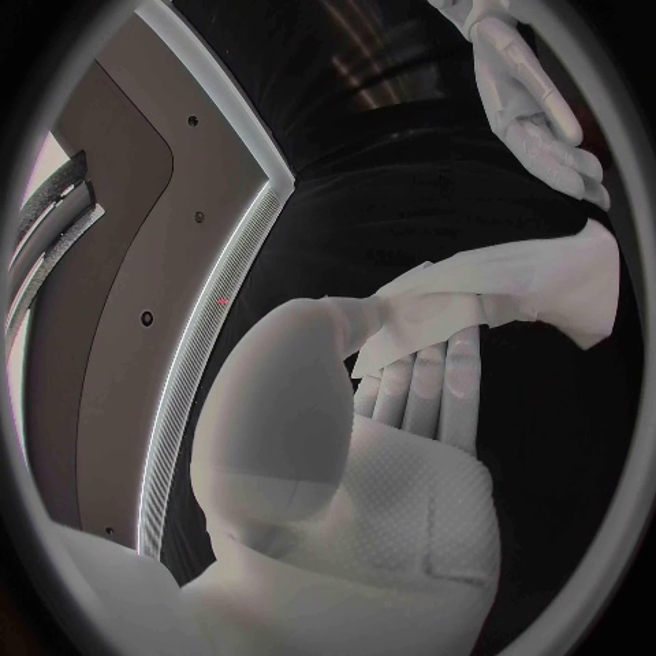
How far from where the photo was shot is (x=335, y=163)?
1122 millimetres

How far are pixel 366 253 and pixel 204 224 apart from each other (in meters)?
1.007

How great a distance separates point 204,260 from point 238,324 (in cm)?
41.4

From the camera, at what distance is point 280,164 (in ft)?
4.014

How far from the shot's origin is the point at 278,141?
1145 mm

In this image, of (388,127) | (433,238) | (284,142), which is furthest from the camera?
(284,142)

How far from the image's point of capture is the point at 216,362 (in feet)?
3.443

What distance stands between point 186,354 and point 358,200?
1.271m

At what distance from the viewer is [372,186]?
86.8 cm

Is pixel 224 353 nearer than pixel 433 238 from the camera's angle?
No

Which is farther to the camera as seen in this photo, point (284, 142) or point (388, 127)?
point (284, 142)

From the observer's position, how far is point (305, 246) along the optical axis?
97.3 centimetres

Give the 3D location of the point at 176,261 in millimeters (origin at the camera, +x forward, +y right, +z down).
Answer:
(866, -917, -320)

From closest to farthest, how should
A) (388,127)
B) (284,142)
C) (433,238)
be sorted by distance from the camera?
1. (433,238)
2. (388,127)
3. (284,142)

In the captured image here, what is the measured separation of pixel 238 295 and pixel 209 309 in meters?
0.210

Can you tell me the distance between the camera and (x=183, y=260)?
0.899 m

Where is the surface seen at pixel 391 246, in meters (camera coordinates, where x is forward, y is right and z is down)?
(0.682, 0.239, -0.257)

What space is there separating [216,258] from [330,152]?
975mm

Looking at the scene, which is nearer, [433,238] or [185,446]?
[433,238]

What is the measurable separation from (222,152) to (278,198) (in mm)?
509

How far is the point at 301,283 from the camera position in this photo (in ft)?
2.900

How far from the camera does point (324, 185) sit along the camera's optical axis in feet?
3.700

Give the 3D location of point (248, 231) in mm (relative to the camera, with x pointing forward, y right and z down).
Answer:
(1169, -578, -544)
